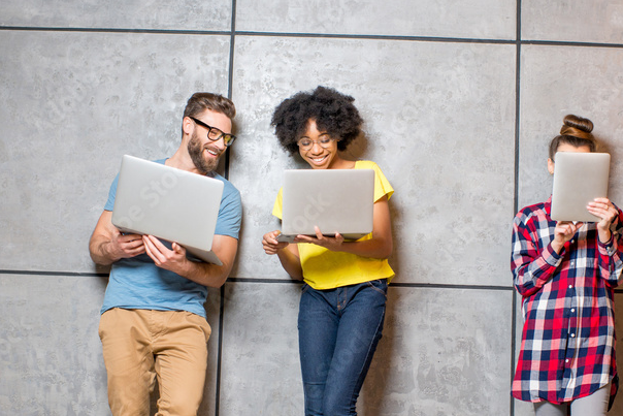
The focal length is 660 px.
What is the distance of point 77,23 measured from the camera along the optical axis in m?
2.99

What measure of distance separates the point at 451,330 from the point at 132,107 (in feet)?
5.38

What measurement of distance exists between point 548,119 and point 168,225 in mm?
1621

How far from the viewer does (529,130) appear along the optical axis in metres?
2.77

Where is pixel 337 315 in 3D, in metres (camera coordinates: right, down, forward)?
(0.10, 0.40, 2.46)

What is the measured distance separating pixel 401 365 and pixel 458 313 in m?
0.32

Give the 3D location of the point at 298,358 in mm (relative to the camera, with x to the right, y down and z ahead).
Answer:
(-52, 627, 2738)

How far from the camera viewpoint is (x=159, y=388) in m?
2.74

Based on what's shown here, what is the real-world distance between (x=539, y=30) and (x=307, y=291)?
1489 mm

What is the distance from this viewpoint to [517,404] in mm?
2648

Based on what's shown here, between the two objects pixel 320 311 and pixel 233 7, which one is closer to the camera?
pixel 320 311

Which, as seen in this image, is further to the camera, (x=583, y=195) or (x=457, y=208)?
(x=457, y=208)

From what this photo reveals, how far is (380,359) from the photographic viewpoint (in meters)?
2.70

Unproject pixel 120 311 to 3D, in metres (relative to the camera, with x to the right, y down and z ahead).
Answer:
(-0.70, 0.39, 2.51)

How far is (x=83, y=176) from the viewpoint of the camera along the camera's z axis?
115 inches

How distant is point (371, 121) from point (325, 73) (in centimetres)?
28

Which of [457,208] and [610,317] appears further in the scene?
[457,208]

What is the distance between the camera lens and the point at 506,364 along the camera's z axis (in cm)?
266

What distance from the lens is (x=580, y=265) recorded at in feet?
7.65

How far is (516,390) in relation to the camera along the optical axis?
7.78 ft

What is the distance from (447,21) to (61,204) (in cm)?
181
